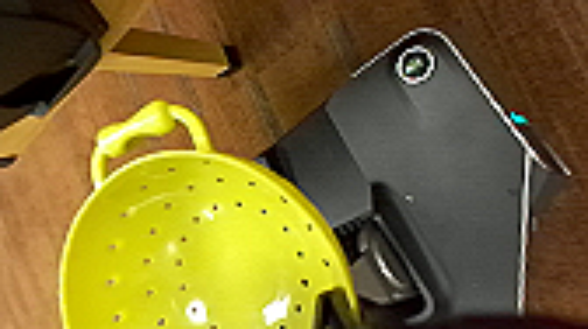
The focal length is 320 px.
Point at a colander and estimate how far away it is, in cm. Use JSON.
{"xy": [204, 250], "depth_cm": 16.9}
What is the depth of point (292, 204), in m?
0.15
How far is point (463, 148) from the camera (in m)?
0.47
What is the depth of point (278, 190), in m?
0.15
